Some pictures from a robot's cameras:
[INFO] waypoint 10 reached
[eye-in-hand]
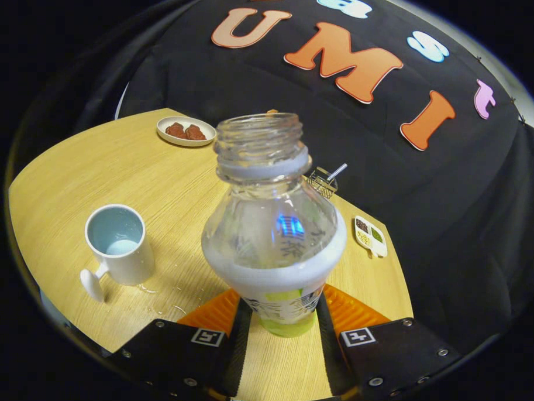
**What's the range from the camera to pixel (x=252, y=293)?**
Approx. 7.5 centimeters

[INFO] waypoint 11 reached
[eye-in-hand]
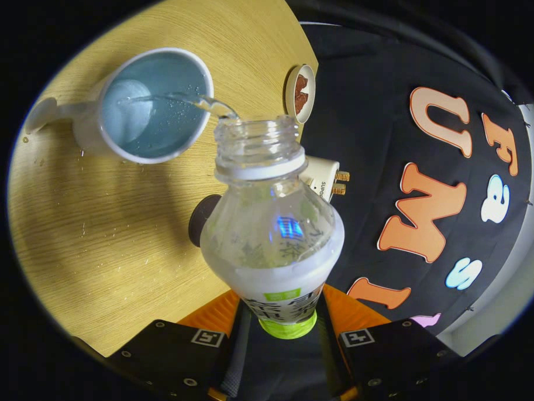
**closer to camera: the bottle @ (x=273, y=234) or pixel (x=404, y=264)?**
The bottle @ (x=273, y=234)

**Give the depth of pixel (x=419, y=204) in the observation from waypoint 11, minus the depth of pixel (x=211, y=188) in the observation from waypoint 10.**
6.8 centimeters

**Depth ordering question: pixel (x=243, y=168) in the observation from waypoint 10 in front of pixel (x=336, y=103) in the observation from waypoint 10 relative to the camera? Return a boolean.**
True

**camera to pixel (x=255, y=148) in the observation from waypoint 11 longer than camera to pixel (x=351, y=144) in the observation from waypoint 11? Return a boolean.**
False

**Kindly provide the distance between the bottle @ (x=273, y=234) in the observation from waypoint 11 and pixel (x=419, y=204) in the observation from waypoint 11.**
Approx. 67.3 centimeters

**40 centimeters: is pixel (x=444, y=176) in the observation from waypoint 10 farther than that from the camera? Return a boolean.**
True

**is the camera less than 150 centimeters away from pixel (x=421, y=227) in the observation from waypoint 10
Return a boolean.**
True

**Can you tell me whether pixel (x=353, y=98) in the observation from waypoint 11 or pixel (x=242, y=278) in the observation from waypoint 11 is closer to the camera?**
Pixel (x=242, y=278) in the observation from waypoint 11

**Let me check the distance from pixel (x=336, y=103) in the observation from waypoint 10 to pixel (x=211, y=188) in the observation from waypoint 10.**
Approx. 50.7 centimeters

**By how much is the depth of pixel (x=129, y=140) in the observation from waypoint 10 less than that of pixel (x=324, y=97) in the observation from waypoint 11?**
17.2 centimeters

